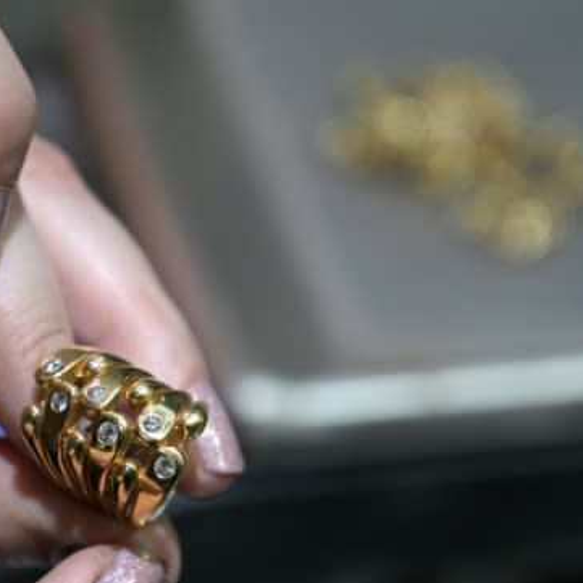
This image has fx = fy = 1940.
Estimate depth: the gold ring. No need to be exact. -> 24 centimeters
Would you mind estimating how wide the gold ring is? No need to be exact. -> 2 centimeters
